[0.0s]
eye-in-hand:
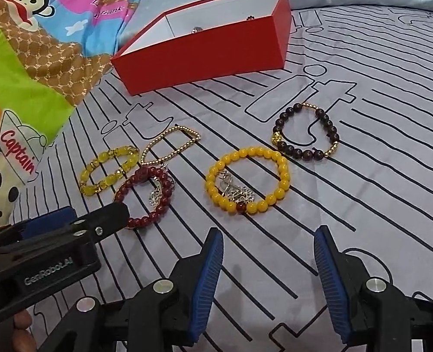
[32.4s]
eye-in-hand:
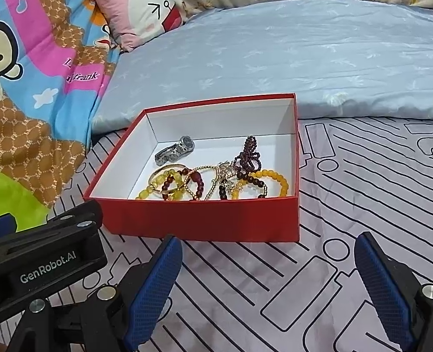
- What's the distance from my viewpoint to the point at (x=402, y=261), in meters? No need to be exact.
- around 0.19 m
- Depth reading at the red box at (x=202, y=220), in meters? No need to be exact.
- around 0.25 m
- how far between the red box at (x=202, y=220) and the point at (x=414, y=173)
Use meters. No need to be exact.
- around 0.25 m
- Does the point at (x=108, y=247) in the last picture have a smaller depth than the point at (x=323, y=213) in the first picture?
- no
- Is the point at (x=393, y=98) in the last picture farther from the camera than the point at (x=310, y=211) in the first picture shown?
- yes
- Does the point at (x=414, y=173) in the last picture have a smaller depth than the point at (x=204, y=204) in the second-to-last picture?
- no
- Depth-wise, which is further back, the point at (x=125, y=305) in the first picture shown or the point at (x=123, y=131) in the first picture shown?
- the point at (x=123, y=131) in the first picture shown
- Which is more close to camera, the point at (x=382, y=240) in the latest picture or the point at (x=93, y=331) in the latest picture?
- the point at (x=93, y=331) in the latest picture
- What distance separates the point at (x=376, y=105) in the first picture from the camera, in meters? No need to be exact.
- around 0.20 m
